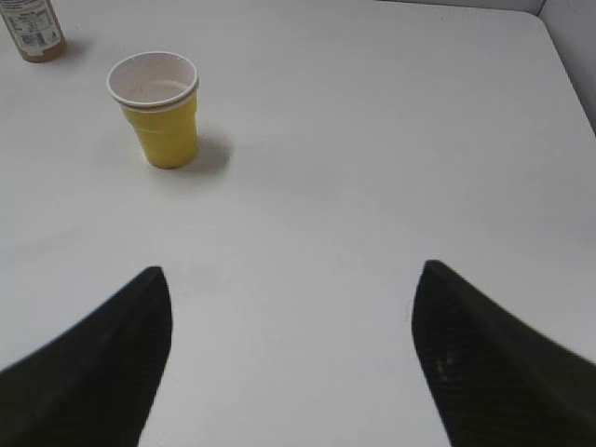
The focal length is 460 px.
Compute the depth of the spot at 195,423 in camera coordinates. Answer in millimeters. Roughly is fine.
It's about 289 millimeters away.
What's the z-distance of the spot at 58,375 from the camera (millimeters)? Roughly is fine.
Around 71 millimeters.
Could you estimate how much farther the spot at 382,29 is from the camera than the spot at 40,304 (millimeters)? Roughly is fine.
About 236 millimeters further away.
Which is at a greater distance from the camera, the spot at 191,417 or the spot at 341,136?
That's the spot at 341,136.
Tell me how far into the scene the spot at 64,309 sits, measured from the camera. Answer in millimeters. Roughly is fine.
That's 332 millimeters.
